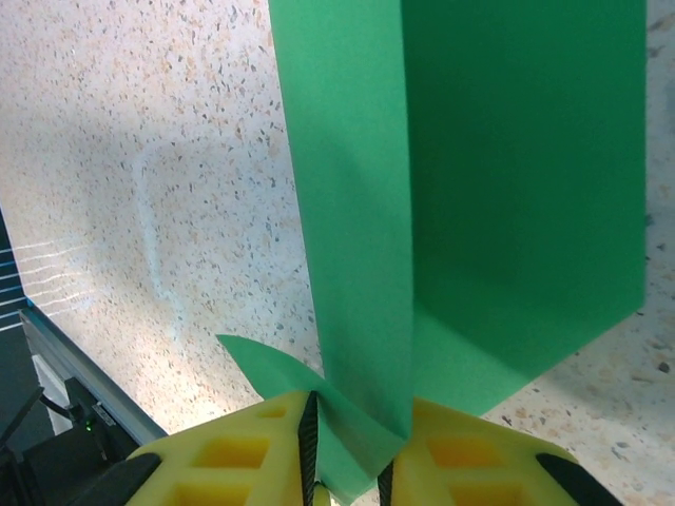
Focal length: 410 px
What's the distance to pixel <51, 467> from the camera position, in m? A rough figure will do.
Maybe 0.35 m.
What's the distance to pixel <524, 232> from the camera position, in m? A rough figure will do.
Maybe 0.09 m.
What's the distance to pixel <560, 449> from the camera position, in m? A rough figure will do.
Maybe 0.06 m.
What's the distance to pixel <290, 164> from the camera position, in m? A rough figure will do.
Maybe 0.14 m.
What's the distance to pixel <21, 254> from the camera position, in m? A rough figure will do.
Maybe 0.49 m.
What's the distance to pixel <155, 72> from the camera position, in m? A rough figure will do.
Maybe 0.18 m.
